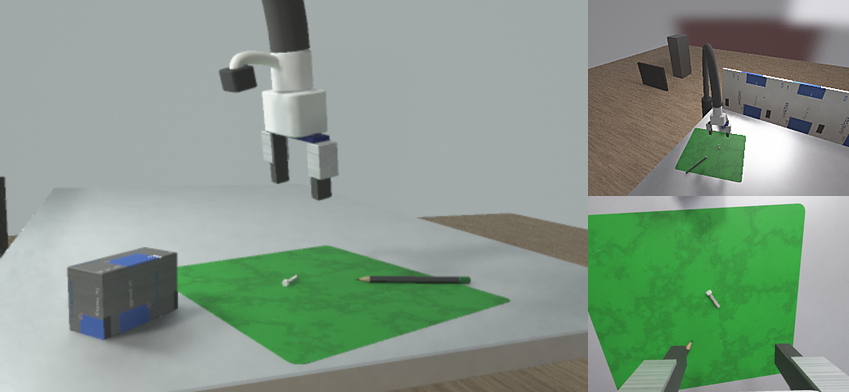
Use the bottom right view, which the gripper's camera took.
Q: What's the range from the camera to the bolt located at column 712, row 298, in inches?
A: Approximately 9.3 inches.
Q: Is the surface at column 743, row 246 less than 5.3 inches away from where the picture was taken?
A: No.
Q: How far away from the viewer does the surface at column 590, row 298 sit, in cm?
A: Approximately 22.0 centimeters.
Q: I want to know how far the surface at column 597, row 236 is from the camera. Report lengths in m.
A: Approximately 0.198 meters.
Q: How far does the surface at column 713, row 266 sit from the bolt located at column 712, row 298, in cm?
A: Approximately 4.9 centimeters.
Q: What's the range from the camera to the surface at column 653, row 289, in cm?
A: Approximately 22.7 centimeters.
